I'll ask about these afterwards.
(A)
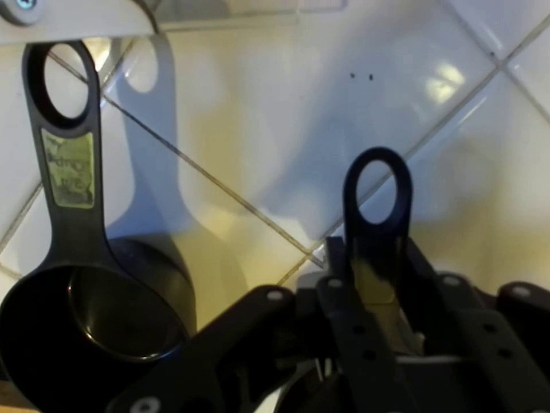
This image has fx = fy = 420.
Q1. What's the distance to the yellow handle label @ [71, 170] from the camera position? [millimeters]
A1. approximately 137 millimetres

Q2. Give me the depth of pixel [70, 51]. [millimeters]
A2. approximately 156 millimetres

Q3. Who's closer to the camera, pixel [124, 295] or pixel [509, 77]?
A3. pixel [509, 77]

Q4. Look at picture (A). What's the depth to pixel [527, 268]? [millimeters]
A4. approximately 186 millimetres

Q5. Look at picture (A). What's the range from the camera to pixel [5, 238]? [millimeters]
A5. approximately 194 millimetres

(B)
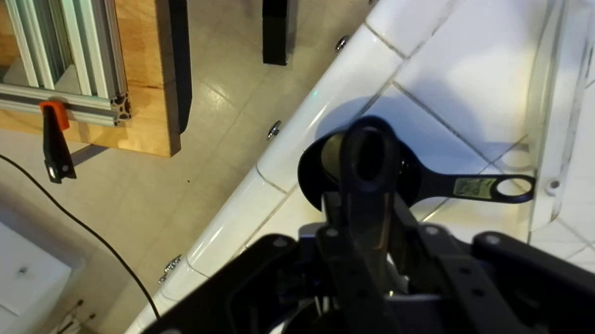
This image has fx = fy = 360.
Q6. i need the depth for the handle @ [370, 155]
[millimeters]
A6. approximately 155 millimetres

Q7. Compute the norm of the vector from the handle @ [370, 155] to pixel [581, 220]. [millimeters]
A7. approximately 235 millimetres

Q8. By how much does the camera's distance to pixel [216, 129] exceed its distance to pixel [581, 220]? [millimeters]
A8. approximately 1114 millimetres

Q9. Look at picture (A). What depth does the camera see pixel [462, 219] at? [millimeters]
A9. approximately 177 millimetres

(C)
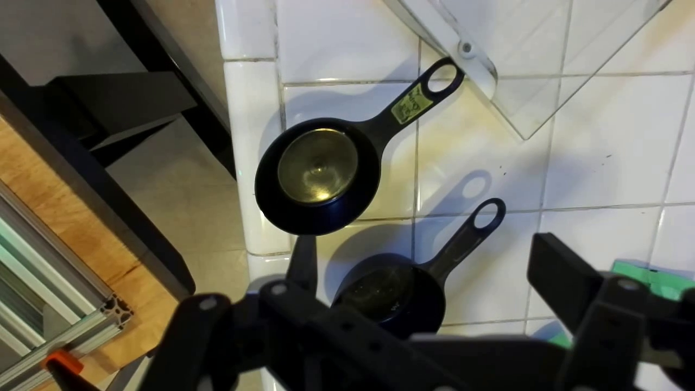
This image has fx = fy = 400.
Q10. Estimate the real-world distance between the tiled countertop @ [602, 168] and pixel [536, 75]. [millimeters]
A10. approximately 101 millimetres

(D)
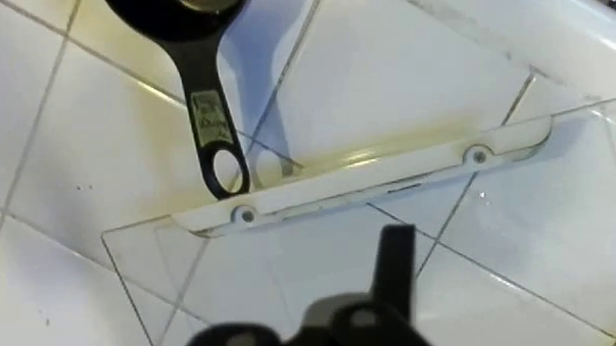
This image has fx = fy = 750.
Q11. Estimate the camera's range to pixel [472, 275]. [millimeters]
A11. approximately 386 millimetres

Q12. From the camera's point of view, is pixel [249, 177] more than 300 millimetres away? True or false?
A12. true

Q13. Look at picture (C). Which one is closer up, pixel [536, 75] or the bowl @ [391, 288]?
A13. pixel [536, 75]

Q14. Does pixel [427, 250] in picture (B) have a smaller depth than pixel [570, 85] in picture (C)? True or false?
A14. true

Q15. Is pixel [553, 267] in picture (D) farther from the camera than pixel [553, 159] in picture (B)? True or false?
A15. true

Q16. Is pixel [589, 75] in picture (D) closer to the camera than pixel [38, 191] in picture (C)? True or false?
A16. true

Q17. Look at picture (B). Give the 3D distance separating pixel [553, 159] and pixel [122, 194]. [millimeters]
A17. approximately 1720 millimetres

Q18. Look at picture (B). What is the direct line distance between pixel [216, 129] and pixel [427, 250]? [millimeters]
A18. approximately 1343 millimetres

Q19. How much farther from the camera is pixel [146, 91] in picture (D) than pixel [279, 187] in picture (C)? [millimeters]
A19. 108 millimetres

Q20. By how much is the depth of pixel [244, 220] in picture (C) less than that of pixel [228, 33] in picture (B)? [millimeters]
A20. 886 millimetres

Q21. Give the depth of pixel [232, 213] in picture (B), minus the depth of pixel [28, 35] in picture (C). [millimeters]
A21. -649 millimetres

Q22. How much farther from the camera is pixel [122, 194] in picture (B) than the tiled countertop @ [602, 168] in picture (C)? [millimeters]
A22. 1324 millimetres

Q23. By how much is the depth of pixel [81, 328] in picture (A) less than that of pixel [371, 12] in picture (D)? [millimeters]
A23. 162 millimetres

